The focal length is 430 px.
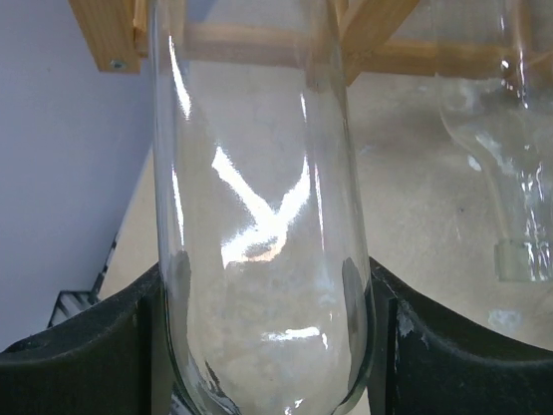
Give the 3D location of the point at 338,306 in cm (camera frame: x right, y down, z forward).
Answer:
(1.5, 2.5, 10.8)

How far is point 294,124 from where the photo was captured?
0.381 feet

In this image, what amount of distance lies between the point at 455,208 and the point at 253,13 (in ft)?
0.598

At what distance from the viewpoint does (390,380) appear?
95 millimetres

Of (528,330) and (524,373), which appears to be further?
(528,330)

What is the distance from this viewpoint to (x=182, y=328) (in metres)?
0.106

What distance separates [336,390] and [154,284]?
5.3 centimetres

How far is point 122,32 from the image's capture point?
7.13 inches

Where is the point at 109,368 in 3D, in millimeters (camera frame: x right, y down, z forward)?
(-28, 27, 72)

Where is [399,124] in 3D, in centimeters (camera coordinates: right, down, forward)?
(8.0, -5.4, 28.3)

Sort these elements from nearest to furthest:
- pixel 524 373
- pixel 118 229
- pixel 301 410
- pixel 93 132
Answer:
pixel 524 373, pixel 301 410, pixel 93 132, pixel 118 229

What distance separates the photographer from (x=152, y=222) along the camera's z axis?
0.415 m

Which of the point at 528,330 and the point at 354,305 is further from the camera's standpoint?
the point at 528,330

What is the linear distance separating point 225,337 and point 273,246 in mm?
25

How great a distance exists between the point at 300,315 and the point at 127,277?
361 millimetres

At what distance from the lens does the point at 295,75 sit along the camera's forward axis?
0.393ft

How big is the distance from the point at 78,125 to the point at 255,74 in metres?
0.353

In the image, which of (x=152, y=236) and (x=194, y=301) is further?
(x=152, y=236)

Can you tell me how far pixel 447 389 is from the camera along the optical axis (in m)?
0.063

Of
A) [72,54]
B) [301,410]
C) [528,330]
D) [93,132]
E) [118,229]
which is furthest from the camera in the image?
[118,229]

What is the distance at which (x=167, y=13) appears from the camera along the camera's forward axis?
0.121 metres

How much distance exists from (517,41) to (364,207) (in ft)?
0.432

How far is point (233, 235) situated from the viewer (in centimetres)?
10.9
